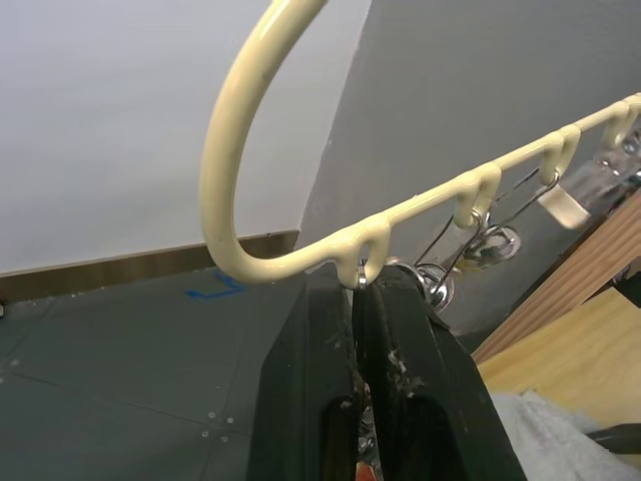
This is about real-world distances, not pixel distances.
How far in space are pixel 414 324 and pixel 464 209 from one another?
41 millimetres

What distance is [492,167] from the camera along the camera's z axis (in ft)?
0.303

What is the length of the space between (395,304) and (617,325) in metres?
0.506

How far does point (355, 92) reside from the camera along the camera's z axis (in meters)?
0.907

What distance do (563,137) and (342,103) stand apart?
2.937ft

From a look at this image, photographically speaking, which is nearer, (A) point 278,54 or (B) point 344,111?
(A) point 278,54

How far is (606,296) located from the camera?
0.480 meters

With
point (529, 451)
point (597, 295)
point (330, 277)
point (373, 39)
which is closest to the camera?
point (330, 277)

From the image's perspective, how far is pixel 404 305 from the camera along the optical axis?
0.074 meters

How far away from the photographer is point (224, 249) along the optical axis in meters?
0.067

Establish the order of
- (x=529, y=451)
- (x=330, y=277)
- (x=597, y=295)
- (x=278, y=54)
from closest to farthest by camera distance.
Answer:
(x=278, y=54) < (x=330, y=277) < (x=529, y=451) < (x=597, y=295)

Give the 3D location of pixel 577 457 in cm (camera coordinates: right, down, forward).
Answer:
(20.5, 17.4, 30.5)

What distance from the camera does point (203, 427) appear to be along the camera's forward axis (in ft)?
2.794

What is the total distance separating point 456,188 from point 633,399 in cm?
42.0

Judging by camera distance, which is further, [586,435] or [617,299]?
[617,299]

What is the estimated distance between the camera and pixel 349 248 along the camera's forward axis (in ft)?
0.251

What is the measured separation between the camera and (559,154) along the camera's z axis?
11.3cm

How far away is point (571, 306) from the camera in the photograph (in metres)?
0.454

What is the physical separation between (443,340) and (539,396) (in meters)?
0.341

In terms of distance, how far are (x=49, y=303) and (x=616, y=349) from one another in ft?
3.639

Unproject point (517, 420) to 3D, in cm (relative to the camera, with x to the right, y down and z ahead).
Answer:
(16.3, 14.9, 31.7)

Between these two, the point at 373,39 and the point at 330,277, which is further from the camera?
the point at 373,39

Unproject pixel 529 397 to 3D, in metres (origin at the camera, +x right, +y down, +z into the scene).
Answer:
(0.182, 0.138, 0.335)
